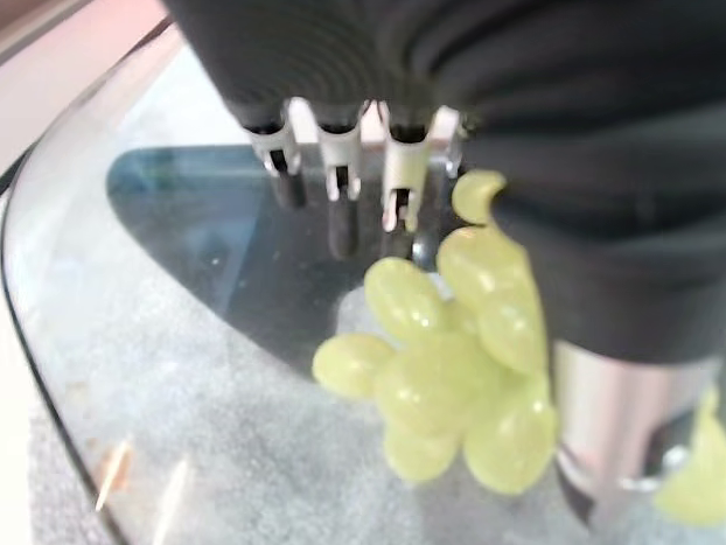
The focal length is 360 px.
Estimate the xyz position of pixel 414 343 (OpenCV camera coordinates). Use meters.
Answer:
(0.016, 0.022, 0.111)

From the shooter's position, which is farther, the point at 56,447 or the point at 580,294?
the point at 56,447

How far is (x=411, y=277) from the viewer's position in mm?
121

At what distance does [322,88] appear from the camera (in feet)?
0.248

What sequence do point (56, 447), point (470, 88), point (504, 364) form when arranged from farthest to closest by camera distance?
1. point (56, 447)
2. point (504, 364)
3. point (470, 88)

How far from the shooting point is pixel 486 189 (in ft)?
0.418

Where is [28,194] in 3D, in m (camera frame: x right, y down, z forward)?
(-0.243, -0.056, 0.277)

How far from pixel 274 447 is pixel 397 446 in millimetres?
55

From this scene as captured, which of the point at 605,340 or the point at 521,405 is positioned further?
the point at 521,405

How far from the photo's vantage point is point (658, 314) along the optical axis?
58 millimetres

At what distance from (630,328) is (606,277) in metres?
0.010

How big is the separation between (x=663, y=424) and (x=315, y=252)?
0.530ft

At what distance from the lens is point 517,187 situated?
0.067 metres

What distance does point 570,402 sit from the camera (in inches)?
2.50

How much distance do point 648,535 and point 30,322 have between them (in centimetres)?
29.3

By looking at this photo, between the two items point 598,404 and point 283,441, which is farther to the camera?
point 283,441

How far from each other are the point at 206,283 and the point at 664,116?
0.203 meters

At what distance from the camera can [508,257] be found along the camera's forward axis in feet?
0.344

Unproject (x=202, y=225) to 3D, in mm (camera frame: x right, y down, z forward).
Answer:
(-95, -27, 223)

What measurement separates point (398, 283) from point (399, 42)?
0.073 meters

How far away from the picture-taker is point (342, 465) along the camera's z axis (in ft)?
0.441

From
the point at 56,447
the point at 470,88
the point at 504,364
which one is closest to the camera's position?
the point at 470,88

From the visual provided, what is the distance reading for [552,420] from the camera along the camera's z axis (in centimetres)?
9.7
